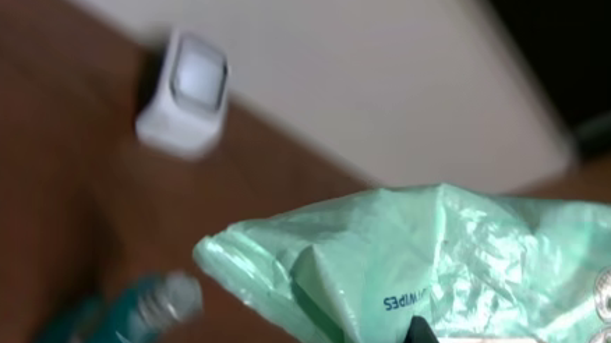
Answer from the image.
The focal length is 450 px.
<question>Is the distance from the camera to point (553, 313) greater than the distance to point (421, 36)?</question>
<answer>No</answer>
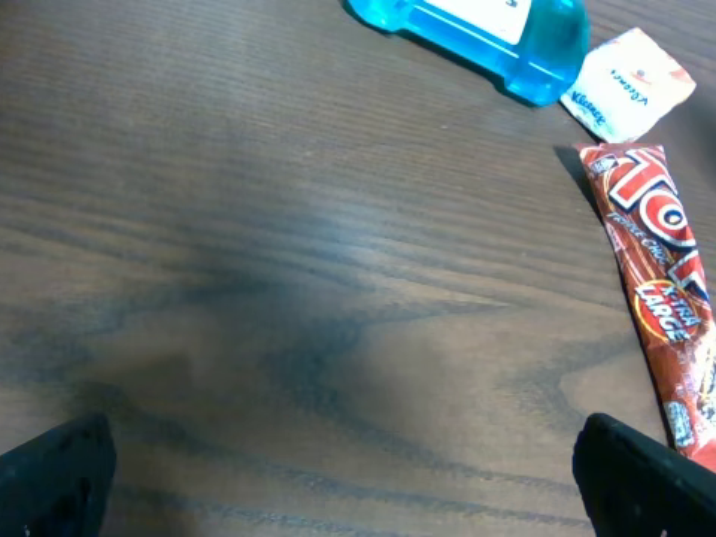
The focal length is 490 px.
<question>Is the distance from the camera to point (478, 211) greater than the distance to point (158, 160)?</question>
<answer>Yes</answer>
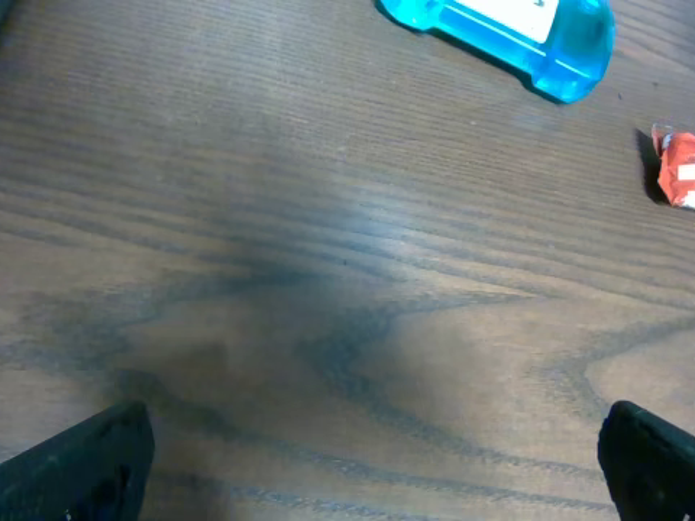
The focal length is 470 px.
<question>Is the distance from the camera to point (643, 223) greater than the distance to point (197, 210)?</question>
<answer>Yes</answer>
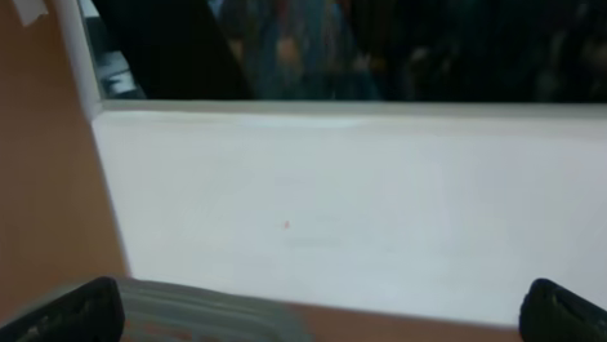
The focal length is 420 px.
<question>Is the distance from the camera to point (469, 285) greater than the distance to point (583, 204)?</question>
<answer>Yes</answer>
